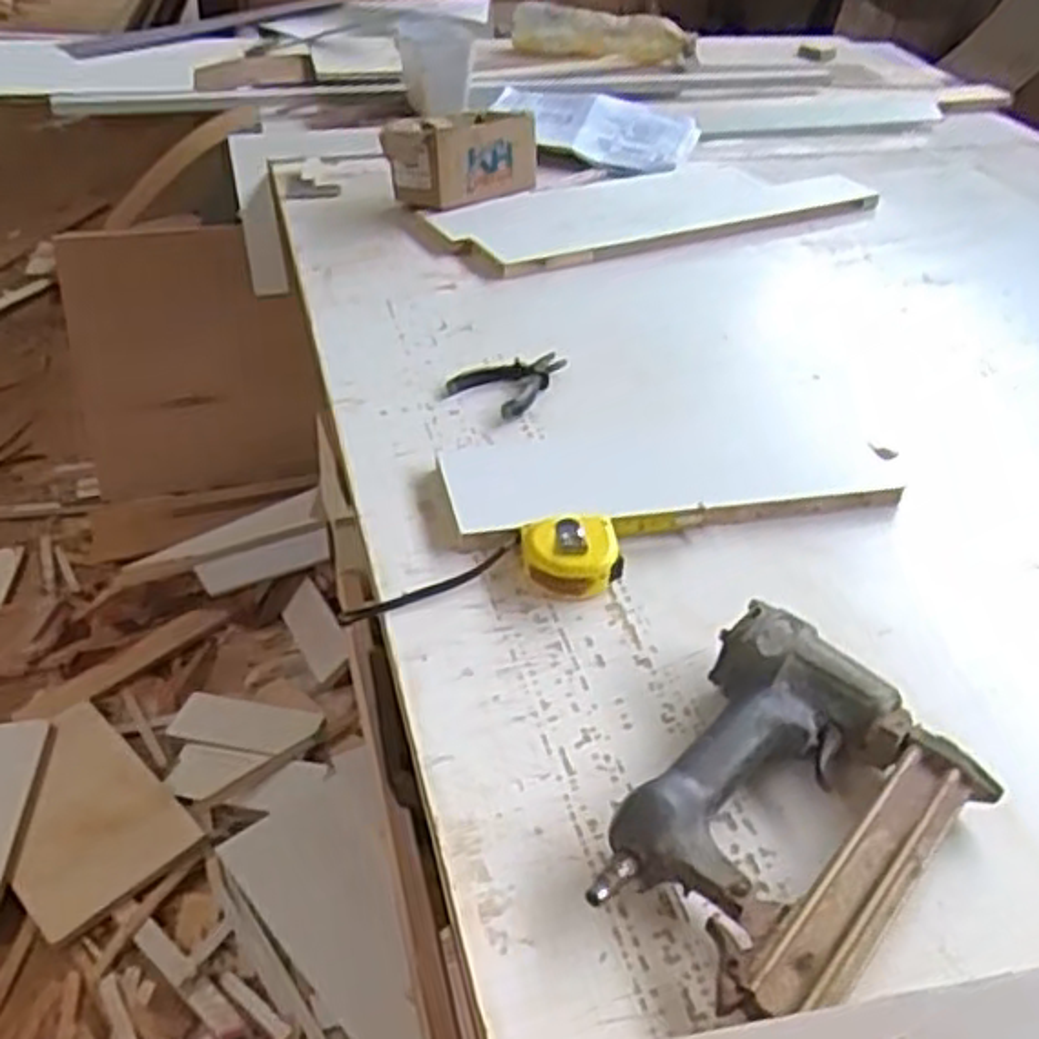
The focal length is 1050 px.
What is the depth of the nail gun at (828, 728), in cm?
55.6
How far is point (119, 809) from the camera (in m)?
1.466
